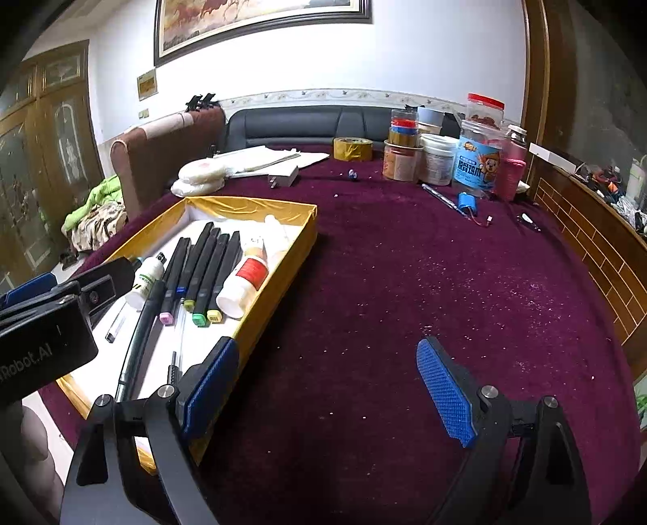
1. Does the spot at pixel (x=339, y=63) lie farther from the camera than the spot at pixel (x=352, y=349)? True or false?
True.
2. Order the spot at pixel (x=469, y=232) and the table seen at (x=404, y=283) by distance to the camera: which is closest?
The table seen at (x=404, y=283).
